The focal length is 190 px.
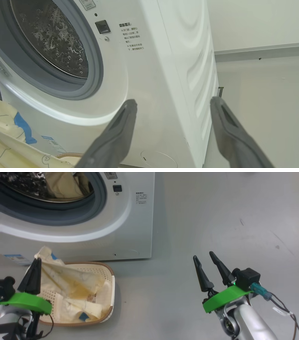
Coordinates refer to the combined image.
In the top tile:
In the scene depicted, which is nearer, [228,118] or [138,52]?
[228,118]

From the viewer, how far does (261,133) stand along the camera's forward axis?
599 millimetres

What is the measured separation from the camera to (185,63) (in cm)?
44.8

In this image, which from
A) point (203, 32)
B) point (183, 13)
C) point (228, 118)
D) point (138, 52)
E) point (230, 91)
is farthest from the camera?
point (230, 91)

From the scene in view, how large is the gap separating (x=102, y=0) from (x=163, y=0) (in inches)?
4.30

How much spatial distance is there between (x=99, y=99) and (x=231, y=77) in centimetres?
70.8

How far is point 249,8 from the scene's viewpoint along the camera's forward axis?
825 mm

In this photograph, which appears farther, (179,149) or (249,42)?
(249,42)

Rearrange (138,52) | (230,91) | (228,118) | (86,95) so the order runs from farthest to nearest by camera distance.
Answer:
(230,91) → (86,95) → (138,52) → (228,118)

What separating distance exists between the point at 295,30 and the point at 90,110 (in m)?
0.946

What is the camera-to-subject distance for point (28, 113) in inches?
26.37

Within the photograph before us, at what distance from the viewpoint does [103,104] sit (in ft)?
1.655

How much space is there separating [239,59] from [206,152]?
655mm

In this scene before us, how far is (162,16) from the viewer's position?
1.114 ft

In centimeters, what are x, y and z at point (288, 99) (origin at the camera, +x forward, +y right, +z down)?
(68.1, 56.5, 6.1)

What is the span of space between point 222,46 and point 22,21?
2.775 ft

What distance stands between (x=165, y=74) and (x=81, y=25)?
0.593 feet

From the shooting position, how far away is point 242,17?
2.818 ft

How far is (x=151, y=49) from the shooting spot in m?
0.319

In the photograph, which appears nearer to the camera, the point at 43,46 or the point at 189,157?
the point at 189,157

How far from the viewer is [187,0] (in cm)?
46.5

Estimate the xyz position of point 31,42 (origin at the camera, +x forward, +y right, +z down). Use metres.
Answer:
(0.615, -0.352, -0.125)

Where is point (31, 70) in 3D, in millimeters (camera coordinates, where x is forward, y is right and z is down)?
(580, -334, -39)
